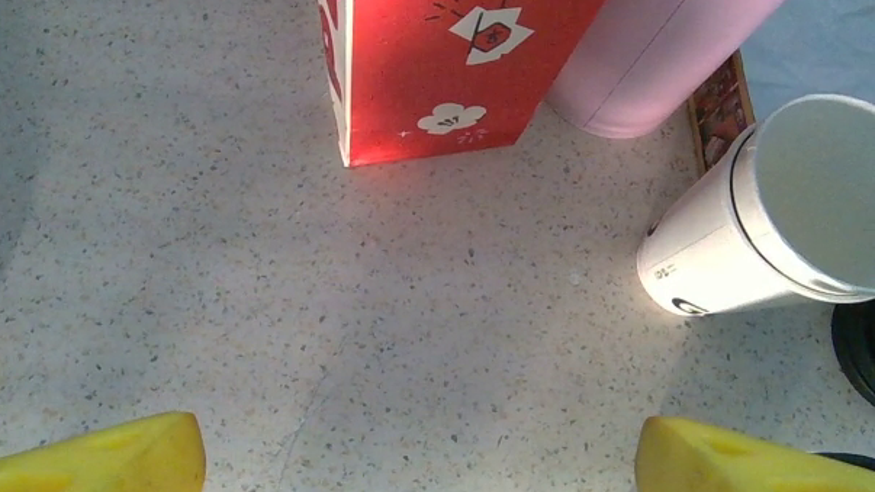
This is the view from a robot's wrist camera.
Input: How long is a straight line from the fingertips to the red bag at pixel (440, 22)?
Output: ~178 millimeters
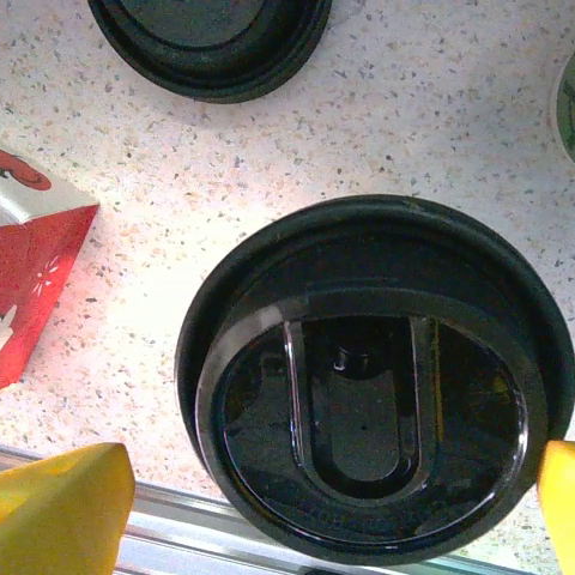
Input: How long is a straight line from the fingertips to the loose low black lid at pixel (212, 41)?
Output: ~142 millimeters
